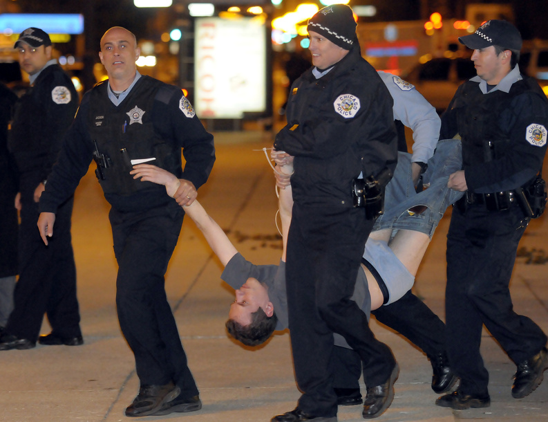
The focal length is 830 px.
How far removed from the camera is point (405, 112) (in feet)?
14.8

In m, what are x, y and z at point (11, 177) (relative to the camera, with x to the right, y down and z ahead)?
(-1.87, -0.24, 5.87)

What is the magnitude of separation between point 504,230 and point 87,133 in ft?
7.52

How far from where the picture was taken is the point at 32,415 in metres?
4.44

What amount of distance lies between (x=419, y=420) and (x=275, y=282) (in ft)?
3.37

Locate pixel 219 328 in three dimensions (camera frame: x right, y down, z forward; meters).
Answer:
(-0.40, 0.87, 6.12)

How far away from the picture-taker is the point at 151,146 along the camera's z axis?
4.35 metres

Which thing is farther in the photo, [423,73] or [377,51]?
[377,51]

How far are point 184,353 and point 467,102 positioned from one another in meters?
2.05

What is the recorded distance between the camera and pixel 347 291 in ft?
13.1

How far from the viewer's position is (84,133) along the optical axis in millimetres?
4527

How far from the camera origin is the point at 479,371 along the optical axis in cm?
435

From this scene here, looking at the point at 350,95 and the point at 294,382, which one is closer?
the point at 350,95

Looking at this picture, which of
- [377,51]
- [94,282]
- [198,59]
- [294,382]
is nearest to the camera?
[294,382]

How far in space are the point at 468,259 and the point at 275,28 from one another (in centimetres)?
3332

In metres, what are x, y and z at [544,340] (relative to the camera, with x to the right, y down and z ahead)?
(1.46, 0.69, 4.44)

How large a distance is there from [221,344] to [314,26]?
264 cm

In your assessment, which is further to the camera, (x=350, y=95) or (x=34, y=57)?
(x=34, y=57)

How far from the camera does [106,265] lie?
26.8 feet

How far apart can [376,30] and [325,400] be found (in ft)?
110

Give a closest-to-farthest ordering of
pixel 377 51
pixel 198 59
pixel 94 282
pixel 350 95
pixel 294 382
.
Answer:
pixel 350 95
pixel 294 382
pixel 94 282
pixel 198 59
pixel 377 51

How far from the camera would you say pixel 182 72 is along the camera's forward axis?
20562mm

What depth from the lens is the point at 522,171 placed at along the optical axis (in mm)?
4207
